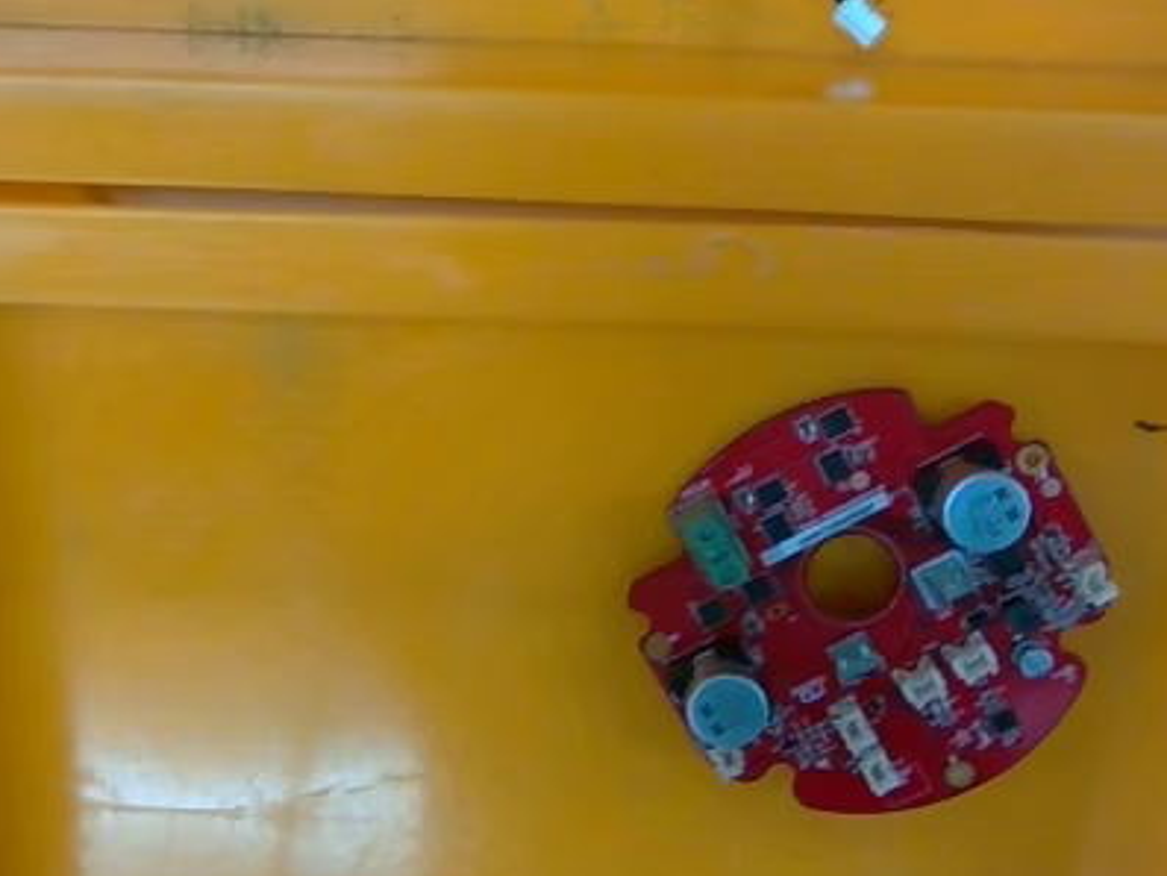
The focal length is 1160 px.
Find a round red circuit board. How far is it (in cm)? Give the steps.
Pixel: (868, 598)
Opposite edges: (672, 704), (1074, 503)
Size in the image = √((1074 − 672)² + (704 − 503)²) = 449 px
Real size ≈ 9.0 cm
Distance from the camera = focal length × real size ÷ size in the image = 1160 × 9.0 ÷ 449 = 23.3 cm
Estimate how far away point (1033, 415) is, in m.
0.233
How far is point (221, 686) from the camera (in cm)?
26.2
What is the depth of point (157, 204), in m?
0.165
